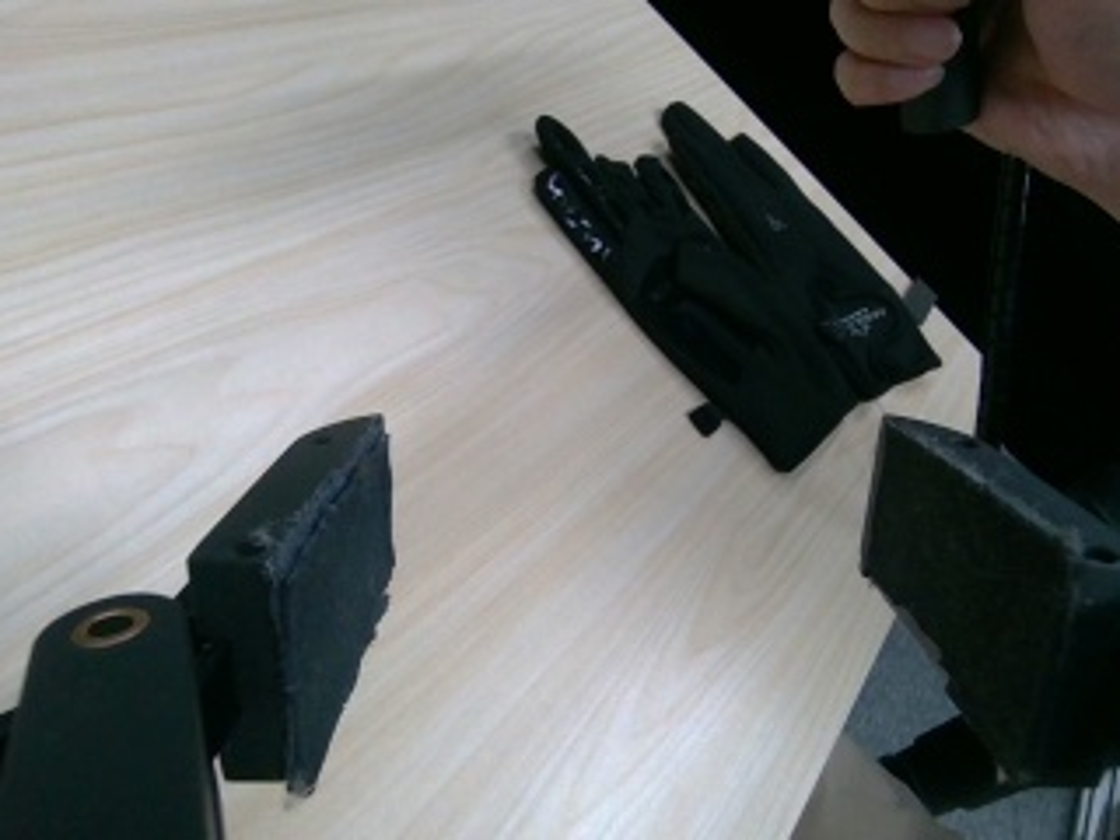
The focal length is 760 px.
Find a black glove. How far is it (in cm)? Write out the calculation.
Position in the image: (761, 211)
Edge pixels: (672, 104), (908, 381)
Size in the image = sqrt((908 - 672)^2 + (381 - 104)^2) = 364 px
Real size: about 22.0 cm
Distance from the camera = focal length * real size / size in the image = 760 * 22.0 / 364 = 45.9 cm
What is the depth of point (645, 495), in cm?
31.9
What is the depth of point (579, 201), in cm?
37.8
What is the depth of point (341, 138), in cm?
33.7
